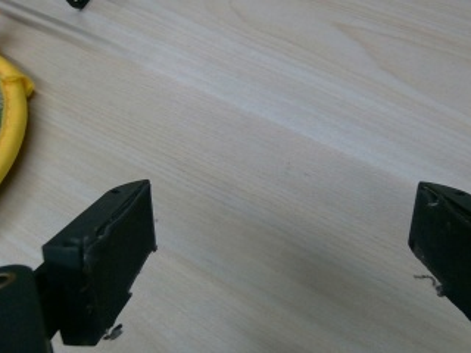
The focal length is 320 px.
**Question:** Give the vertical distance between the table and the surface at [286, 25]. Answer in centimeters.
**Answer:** 0.0 centimetres

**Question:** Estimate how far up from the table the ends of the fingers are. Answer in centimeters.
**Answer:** 4.1 centimetres

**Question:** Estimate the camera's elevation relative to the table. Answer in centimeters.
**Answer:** 15.1 centimetres

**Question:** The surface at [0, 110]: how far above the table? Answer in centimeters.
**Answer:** 1.7 centimetres

